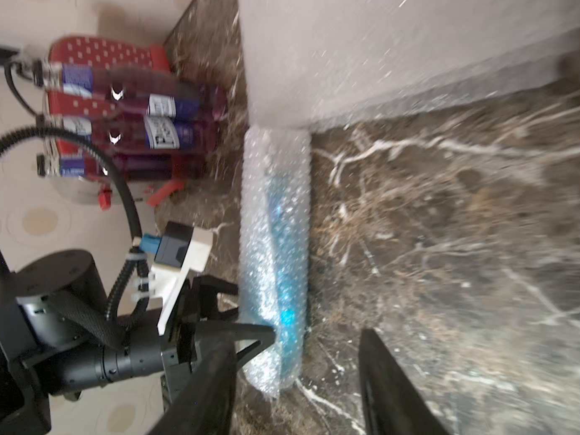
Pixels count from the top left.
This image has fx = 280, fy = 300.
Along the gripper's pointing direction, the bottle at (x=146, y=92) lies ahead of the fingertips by 30 centimetres.
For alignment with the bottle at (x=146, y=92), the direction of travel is left.
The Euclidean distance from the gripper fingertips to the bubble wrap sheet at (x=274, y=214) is 19 centimetres.
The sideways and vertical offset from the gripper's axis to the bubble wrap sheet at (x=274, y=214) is 2 centimetres left and 6 centimetres down.
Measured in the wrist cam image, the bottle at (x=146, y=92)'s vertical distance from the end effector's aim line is 3 centimetres up.
